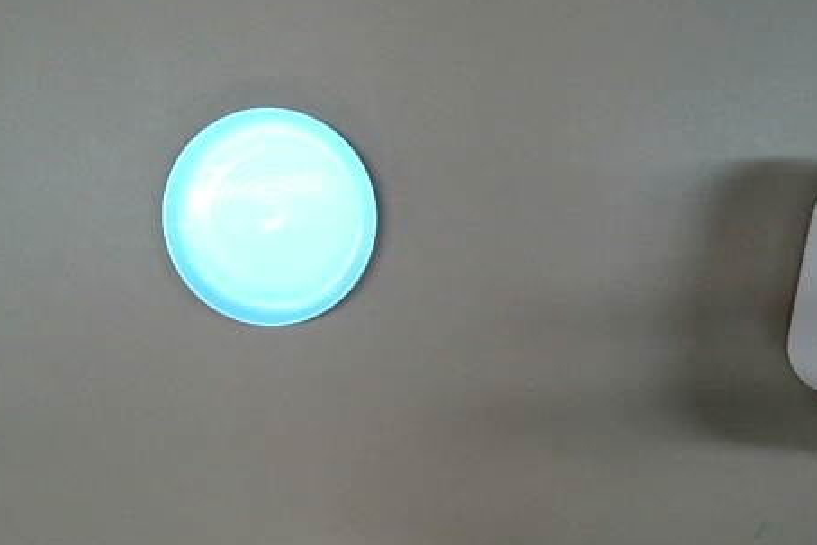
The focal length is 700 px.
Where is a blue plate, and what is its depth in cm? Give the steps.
Location: (269, 198)
Opposite edges: (193, 139), (346, 293)
Span in the image = sqrt((346 - 193)^2 + (293 - 139)^2) = 217 px
Real span ≈ 18.4 cm
Distance = focal length * real span / span in the image = 700 * 18.4 / 217 = 59.4 cm
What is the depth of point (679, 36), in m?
0.581
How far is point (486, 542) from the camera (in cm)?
65.6
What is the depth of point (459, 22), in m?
0.583
